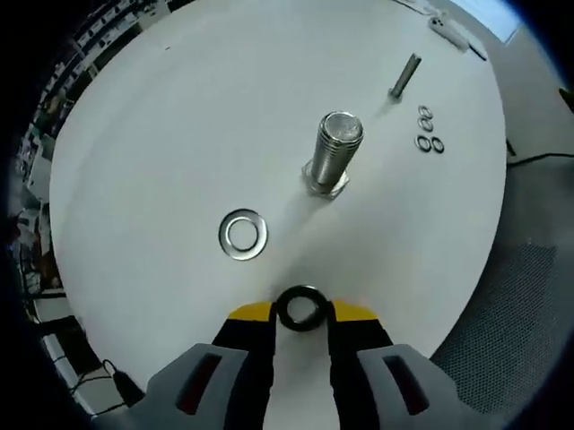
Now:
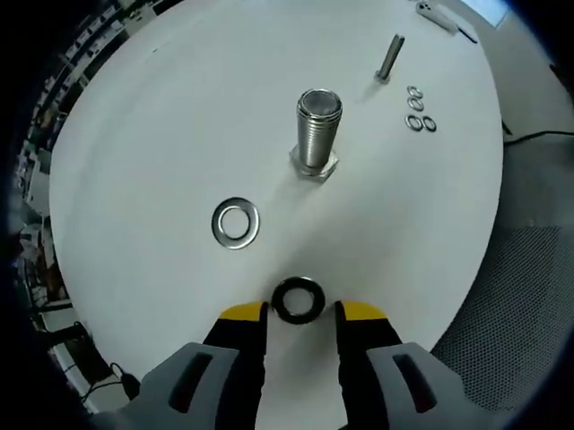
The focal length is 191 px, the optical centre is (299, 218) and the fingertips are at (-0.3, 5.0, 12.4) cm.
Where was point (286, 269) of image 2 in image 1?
[291, 279]
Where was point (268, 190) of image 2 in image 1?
[278, 204]
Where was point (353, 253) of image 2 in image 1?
[357, 266]
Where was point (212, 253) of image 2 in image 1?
[217, 263]
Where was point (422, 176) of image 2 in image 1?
[428, 196]
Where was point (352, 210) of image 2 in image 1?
[359, 227]
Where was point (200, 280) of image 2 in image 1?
[204, 287]
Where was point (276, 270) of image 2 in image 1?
[282, 282]
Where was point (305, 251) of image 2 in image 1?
[311, 263]
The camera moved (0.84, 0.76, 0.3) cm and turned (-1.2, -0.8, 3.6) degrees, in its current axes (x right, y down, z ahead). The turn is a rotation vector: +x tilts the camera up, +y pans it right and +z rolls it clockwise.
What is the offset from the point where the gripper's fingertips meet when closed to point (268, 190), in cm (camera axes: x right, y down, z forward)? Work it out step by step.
Match in image 1: (278, 204)
Lens distortion: small
Without the rotation = (278, 204) rotated by (1.2, 0.8, -3.6) degrees = (280, 201)
Shift in x = 280 − 268 = 12 px
Pixels from centre = 280 − 299 = -19 px
Depth = (focal length × move right − pixels from centre × move ahead) / shift = (191 × 0.84 − (-19) × 0.3) / 12 = (160.44 − (-5.7)) / 12 = 166.14 / 12 = 13.8 cm
Right of the camera = (x − centre x) × depth / focal length = (268 − 299) × 13.8 / 191 = -2.2 cm
Down from the camera = (y − centre y) × depth / focal length = (190 − 218) × 13.8 / 191 = -2.0 cm
Offset = (right, down, depth) − fingertips = (-2.2, -2.0, 13.8) − (-0.3, 5.0, 12.4) = (-1.9, -7.0, 1.4) cm
Between the fingers? no
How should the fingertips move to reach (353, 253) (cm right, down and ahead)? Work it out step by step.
Match in image 1: (357, 266)
Lens distortion: too large to triangulate
Depth ≈ 13.0 cm
Right of the camera ≈ 3.9 cm
Down from the camera ≈ 2.5 cm
Offset = (right, down, depth) − fingertips = (3.9, 2.5, 13.0) − (-0.3, 5.0, 12.4) = (4.2, -2.5, 0.6) cm
Between the fingers? no
